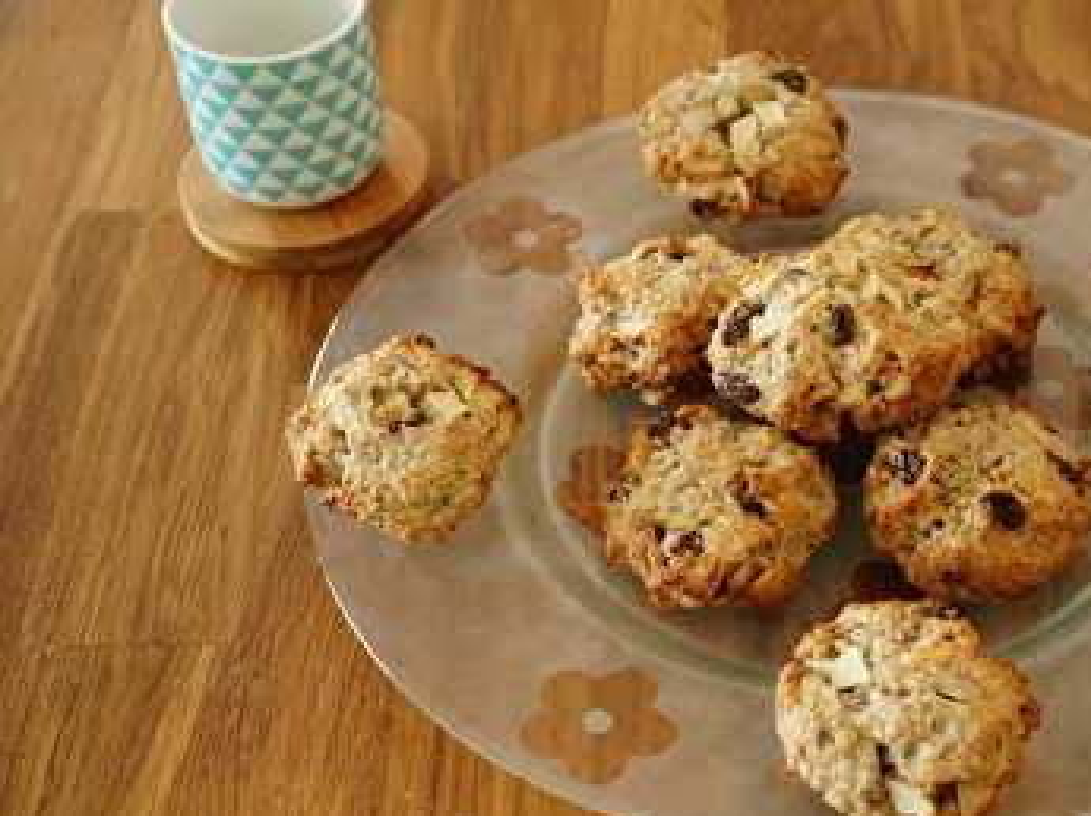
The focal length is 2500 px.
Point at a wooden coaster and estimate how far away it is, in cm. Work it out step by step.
Pixel: (317, 222)
Edges: (194, 235), (425, 191)
Span in the image = √((425 − 194)² + (235 − 191)²) = 235 px
Physical span ≈ 8.8 cm
Distance = focal length × physical span / span in the image = 2500 × 8.8 / 235 = 93.6 cm
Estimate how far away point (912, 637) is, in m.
0.76
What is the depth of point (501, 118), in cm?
100.9
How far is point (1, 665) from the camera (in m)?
0.82
